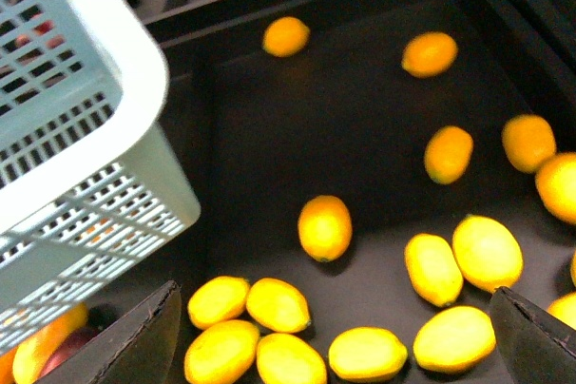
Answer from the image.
Q: Need to move the gripper away from the small yellow fruit at column 571, row 182 — which way sideways should it go?
A: left
Q: i need to know: does the lemon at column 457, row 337 go farther from the camera or closer to the camera when it's moved to the basket at column 96, row 192?
A: closer
Q: Toward which side of the photo does the basket at column 96, row 192 have to be moved to sit in line with the gripper?
A: right
Q: Down or up — which way should the gripper shift in the frame to approach the lemon?
A: down
Q: does moving the basket at column 96, row 192 to the small yellow fruit at column 571, row 182 mean bringing it closer to the camera or farther from the camera?
A: farther
